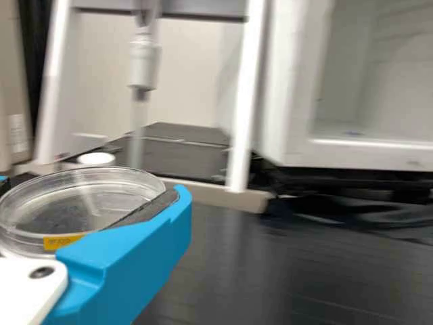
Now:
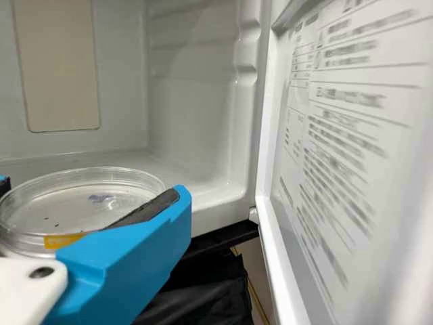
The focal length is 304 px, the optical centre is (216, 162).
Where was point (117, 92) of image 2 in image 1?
[339, 74]
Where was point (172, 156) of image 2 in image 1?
[380, 125]
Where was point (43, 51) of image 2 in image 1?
hidden
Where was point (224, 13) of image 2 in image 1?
out of view
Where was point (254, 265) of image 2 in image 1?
out of view
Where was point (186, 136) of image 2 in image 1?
[401, 107]
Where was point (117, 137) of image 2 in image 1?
[328, 110]
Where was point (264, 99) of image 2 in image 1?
out of view
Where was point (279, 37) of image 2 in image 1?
out of view
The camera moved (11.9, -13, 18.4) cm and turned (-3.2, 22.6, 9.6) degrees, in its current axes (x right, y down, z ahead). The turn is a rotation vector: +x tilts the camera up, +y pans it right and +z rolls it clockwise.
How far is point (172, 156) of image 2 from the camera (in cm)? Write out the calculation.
Same point in image 1: (380, 125)
Lens distortion: small
Without the rotation = (380, 125) rotated by (3.2, -22.6, -9.6) degrees = (239, 98)
Shift in x = 239 - 172 = 67 px
Pixels from centre = 239 - 216 = 23 px
Depth = (focal length * move right - pixels from centre * move ahead) / shift = (304 * 11.9 - 23 * 18.4) / 67 = (3617.6 - 423.2) / 67 = 3194.4 / 67 = 47.7 cm
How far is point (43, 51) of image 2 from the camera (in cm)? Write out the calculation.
Same point in image 1: hidden, so can't triangulate
Depth ~ 44.2 cm
